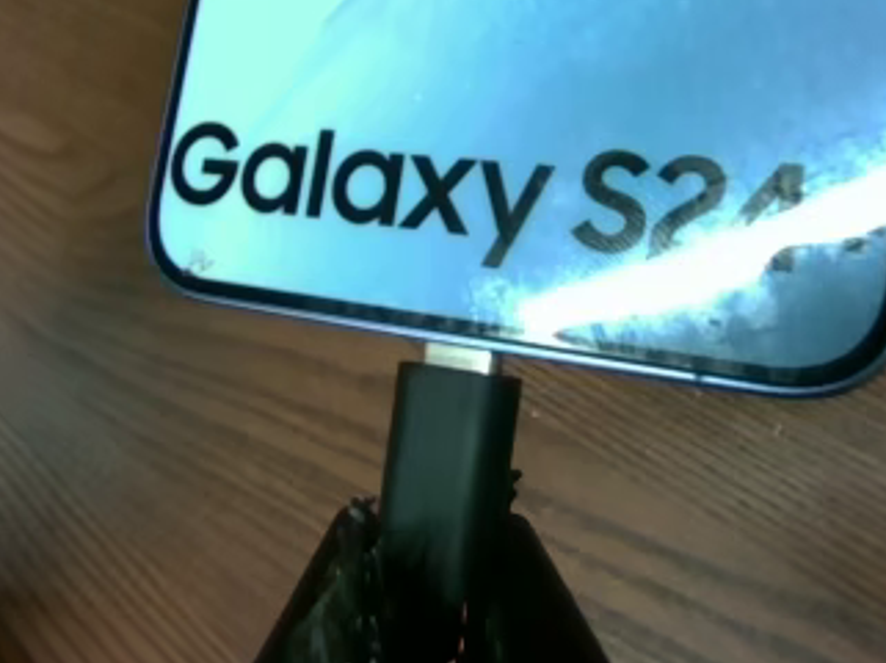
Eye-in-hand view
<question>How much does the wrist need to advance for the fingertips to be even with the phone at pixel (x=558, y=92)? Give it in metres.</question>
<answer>0.007m</answer>
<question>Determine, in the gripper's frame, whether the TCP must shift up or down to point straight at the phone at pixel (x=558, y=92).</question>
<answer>up</answer>
